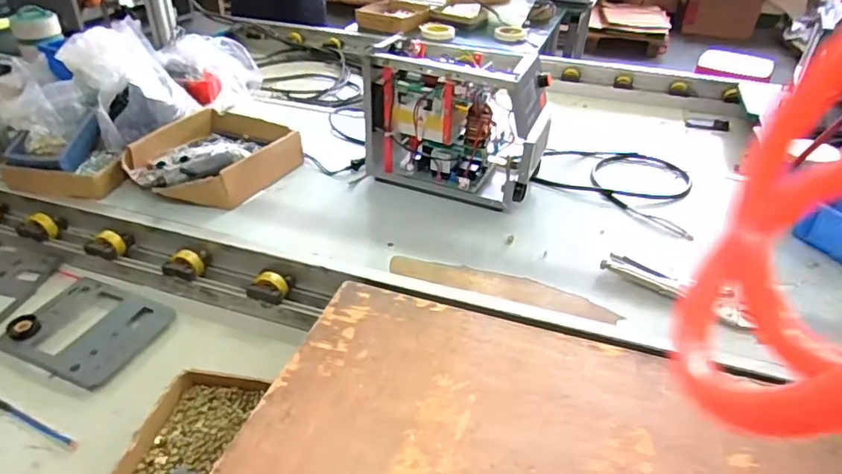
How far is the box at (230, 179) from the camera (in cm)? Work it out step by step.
Edge pixels: (132, 143), (288, 174)
True size: about 29.2 cm
Size in pixels = sqrt((288 - 132)^2 + (174 - 143)^2) = 159 px
Focal length: about 550 px
Depth = focal length * true size / size in pixels = 550 * 29.2 / 159 = 101.0 cm
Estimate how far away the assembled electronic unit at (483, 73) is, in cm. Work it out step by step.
Edge pixels: (364, 123), (550, 123)
True size: about 32.1 cm
Size in pixels = 550 - 364 = 186 px
Depth = focal length * true size / size in pixels = 550 * 32.1 / 186 = 94.9 cm
